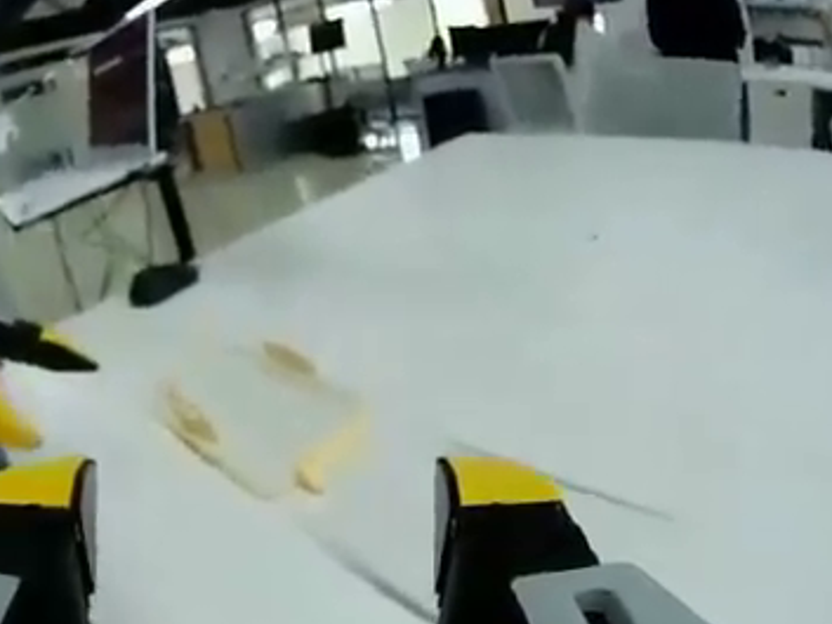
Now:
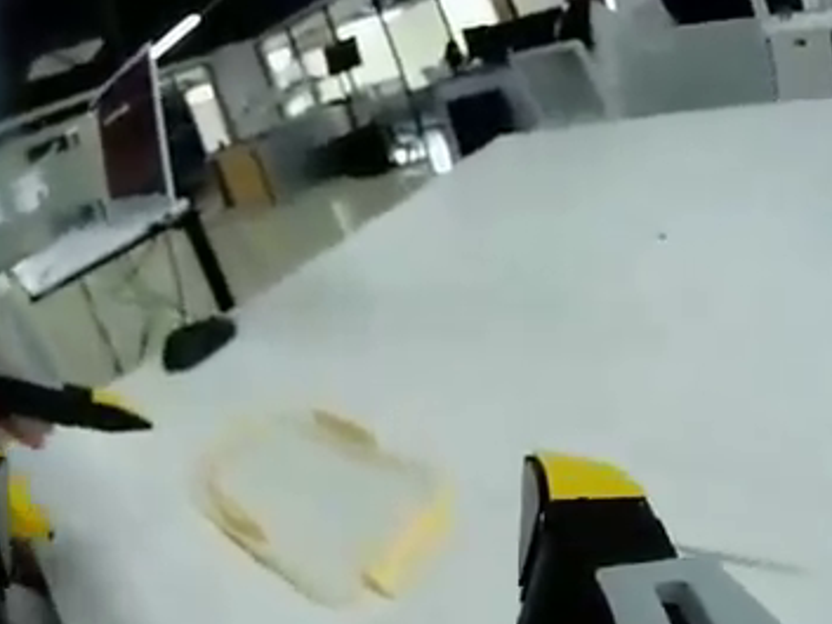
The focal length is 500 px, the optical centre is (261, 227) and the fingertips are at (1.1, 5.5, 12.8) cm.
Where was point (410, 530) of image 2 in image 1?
[339, 443]
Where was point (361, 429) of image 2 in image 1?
[305, 360]
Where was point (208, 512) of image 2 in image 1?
[164, 418]
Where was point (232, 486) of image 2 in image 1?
[189, 394]
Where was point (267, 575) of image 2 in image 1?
[212, 472]
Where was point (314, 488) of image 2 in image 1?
[259, 405]
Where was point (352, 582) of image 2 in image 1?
[286, 481]
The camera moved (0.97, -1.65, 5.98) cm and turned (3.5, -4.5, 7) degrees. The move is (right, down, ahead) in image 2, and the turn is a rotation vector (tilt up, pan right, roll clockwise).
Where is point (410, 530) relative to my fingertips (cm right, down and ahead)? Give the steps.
Same point in image 1: (339, 443)
Lens distortion: too large to triangulate
Estimated depth ≈ 23.5 cm
Right of the camera ≈ 8.4 cm
Down from the camera ≈ 17.1 cm
From the fingertips = (right, down, depth) − fingertips = (8.4, 17.1, 23.5) − (1.1, 5.5, 12.8) = (7.3, 11.6, 10.7) cm
If I closed now, would that point be between the fingertips? no
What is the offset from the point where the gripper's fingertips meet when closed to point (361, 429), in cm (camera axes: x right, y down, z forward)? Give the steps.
Same point in image 1: (305, 360)
Lens distortion: too large to triangulate
Estimated depth ≈ 30.2 cm
Right of the camera ≈ 6.5 cm
Down from the camera ≈ 13.2 cm
From the fingertips = (right, down, depth) − fingertips = (6.5, 13.2, 30.2) − (1.1, 5.5, 12.8) = (5.4, 7.7, 17.4) cm
If I closed now, would that point be between the fingertips? no
